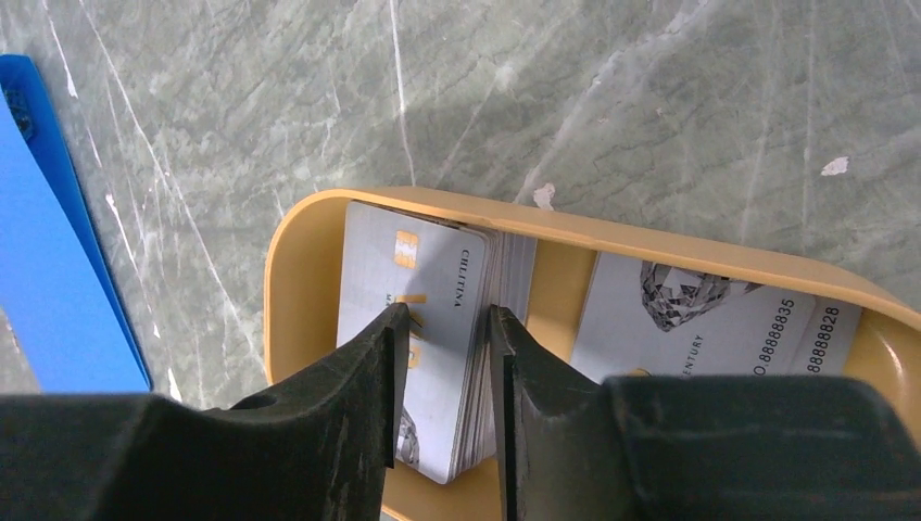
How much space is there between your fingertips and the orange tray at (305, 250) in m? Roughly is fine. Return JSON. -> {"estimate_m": 0.06}
